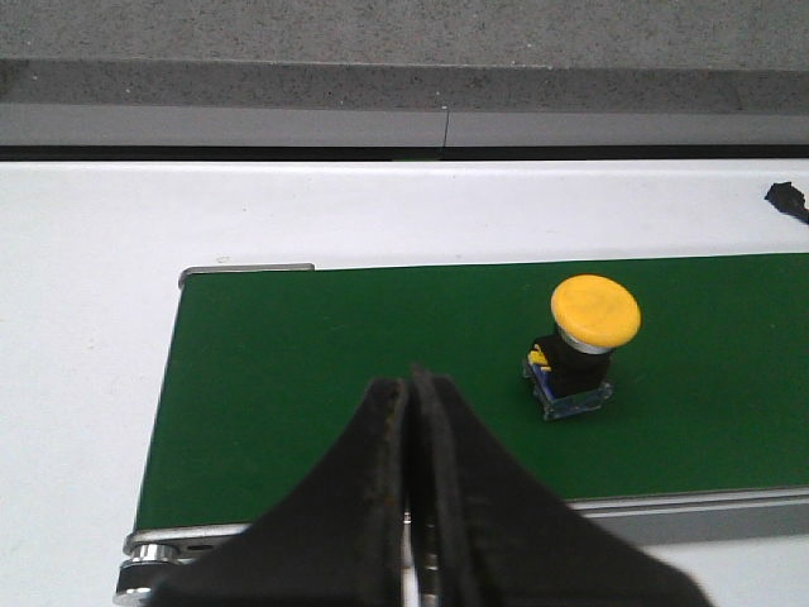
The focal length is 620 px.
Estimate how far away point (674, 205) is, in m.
0.530
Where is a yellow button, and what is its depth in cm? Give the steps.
Position in the image: (594, 309)
Edge pixels: (555, 291), (636, 331)
Size in pixels = √((636 - 555)² + (331 - 291)²) = 90 px
Physical size ≈ 3.8 cm
Depth = focal length × physical size / size in pixels = 620 × 3.8 / 90 = 26.2 cm
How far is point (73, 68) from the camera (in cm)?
46.9
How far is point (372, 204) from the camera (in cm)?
51.6
